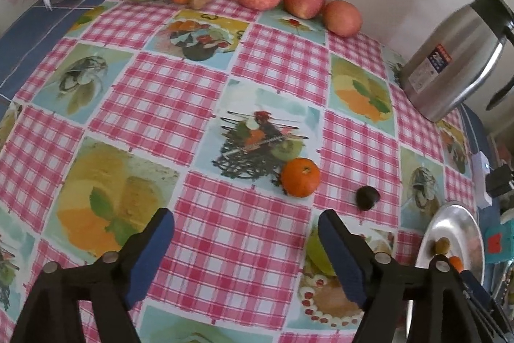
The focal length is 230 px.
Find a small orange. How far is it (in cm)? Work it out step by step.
Position in the image: (300, 175)
Endpoints: (280, 177), (320, 177)
Size in the image = 320 - 280 = 40 px
Physical size ≈ 3.6 cm
Depth = focal length * physical size / size in the image = 230 * 3.6 / 40 = 20.7 cm
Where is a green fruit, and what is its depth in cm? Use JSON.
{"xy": [288, 149], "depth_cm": 23.5}
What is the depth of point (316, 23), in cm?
36.4
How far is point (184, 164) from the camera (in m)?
0.21
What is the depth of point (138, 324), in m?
0.14
